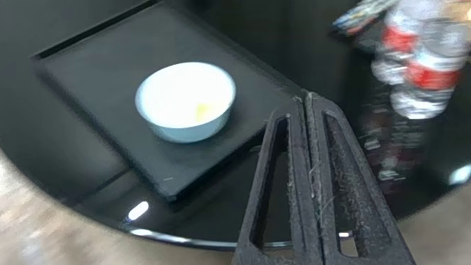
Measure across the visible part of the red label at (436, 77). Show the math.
Real span ~ 6.6 cm
Edges: (407, 73), (455, 81)
Apparent span = sqrt((455 - 407)**2 + (81 - 73)**2) = 49 px
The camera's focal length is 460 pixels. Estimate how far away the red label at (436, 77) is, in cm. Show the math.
Depth = focal length * real span / apparent span = 460 * 6.6 / 49 = 62.0 cm
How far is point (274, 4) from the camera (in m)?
0.836
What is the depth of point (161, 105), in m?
0.602
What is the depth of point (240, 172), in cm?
57.6
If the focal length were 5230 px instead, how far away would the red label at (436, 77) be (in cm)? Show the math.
Depth = focal length * real span / apparent span = 5230 * 6.6 / 49 = 704.4 cm
